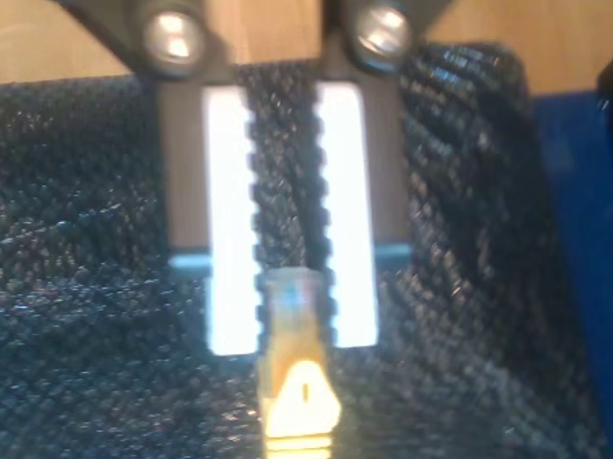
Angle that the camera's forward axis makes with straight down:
21 degrees
